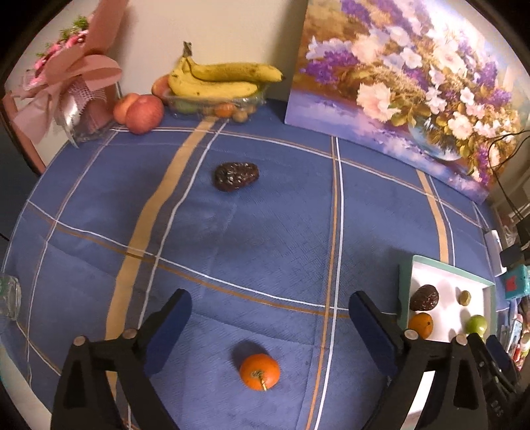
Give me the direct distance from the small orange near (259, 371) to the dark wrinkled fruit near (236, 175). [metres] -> 0.206 m.
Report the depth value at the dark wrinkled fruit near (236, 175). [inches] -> 9.1 in.
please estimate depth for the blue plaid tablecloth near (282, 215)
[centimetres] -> 23.8 cm.
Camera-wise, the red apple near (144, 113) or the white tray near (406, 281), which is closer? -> The white tray.
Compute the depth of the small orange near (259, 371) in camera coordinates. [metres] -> 0.140 m.
